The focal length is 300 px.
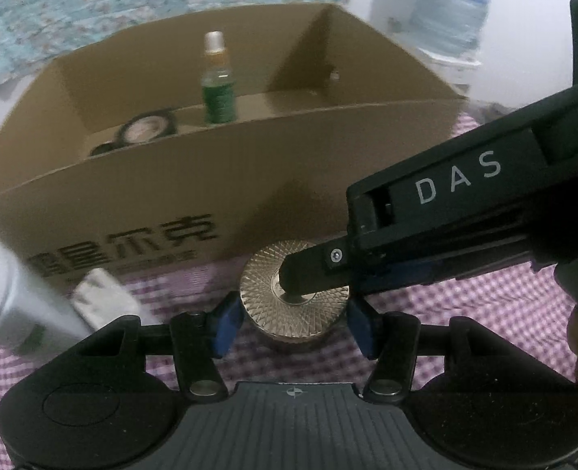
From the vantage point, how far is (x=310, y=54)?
0.964ft

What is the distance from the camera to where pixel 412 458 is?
0.040 meters

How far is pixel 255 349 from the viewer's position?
0.171 meters

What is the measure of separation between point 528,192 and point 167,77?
32.3 centimetres

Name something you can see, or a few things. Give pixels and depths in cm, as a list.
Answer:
- cardboard box (254, 188): 15.4 cm
- checked purple-and-white cloth (478, 306): 18.4 cm

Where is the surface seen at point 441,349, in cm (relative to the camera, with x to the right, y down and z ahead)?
(4.9, 3.8, 8.5)

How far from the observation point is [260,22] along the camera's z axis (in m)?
0.251

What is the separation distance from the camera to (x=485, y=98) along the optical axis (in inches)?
46.92

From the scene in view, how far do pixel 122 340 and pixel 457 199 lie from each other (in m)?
0.105

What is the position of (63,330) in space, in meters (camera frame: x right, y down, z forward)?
(-0.127, 0.054, 0.129)

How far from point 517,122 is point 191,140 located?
11.4 cm

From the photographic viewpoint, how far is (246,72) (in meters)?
0.295

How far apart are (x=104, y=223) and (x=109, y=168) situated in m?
0.039

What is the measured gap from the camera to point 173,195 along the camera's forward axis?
13.9cm

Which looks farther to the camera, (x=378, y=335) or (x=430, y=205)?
(x=378, y=335)

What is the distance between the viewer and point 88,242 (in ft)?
0.476

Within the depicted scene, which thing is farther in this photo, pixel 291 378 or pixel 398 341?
pixel 291 378

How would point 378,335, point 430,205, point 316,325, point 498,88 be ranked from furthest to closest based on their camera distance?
point 498,88 → point 316,325 → point 378,335 → point 430,205
